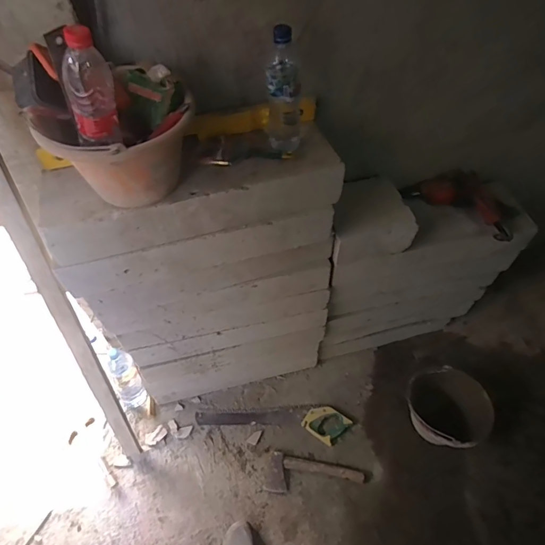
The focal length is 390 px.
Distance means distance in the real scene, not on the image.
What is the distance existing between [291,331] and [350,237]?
391 mm

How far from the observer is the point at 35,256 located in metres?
0.78

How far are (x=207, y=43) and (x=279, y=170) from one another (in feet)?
0.89

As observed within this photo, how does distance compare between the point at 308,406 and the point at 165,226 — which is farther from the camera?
the point at 308,406

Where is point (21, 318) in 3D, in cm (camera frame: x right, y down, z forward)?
(-100.2, 18.3, 156.6)

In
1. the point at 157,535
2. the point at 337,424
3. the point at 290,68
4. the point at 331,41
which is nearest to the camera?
the point at 290,68

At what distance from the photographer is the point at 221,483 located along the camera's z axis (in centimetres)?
126.1

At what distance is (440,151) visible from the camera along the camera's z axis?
1.15 meters

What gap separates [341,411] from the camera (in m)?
1.40

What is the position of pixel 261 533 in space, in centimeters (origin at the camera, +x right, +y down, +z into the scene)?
(-3.4, 78.7, 118.4)

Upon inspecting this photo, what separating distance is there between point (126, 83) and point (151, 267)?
34.7cm

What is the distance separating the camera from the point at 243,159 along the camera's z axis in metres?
0.77

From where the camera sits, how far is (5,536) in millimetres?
1184

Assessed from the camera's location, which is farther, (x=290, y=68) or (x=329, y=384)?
(x=329, y=384)

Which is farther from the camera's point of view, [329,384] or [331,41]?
[329,384]

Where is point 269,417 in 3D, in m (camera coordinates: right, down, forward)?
(-0.012, 0.505, 1.368)

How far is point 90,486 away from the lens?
1253 mm

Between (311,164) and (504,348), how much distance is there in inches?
47.55

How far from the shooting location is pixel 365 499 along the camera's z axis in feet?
4.10

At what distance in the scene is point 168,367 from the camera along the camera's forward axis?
1200 millimetres

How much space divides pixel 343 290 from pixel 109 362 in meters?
0.74

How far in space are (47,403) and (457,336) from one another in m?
1.57

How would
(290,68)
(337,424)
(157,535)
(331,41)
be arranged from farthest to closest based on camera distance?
(337,424)
(157,535)
(331,41)
(290,68)
